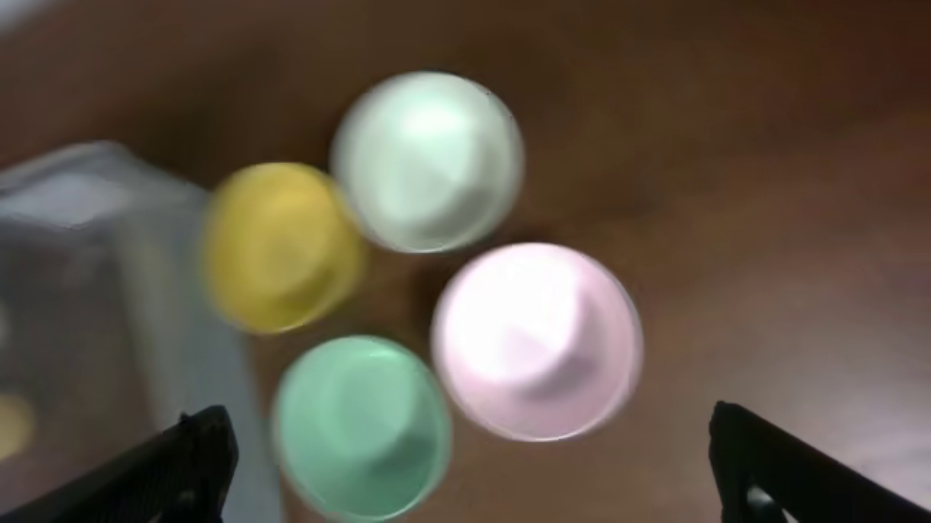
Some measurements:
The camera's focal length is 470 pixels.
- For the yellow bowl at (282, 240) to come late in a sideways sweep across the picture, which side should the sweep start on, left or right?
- Right
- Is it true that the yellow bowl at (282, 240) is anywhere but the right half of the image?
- Yes
